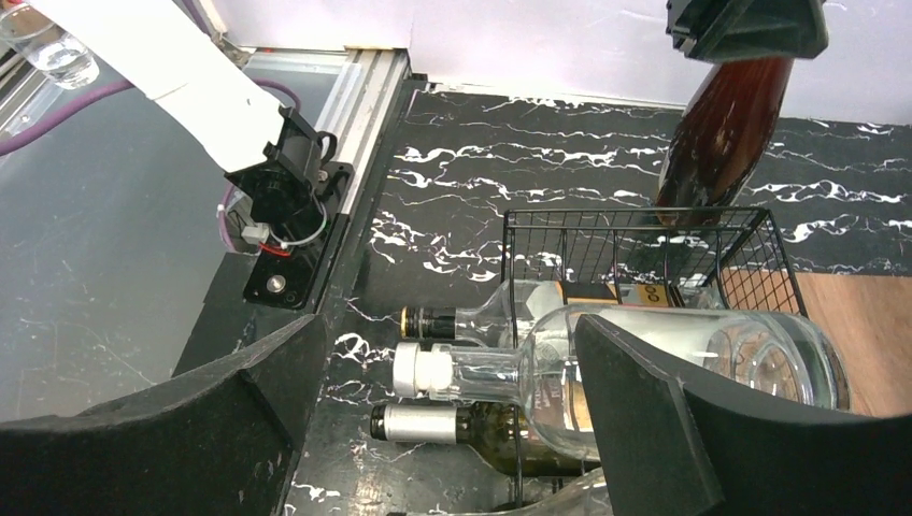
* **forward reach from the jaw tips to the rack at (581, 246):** 10.1 inches
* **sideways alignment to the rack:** 5.5 inches to the right
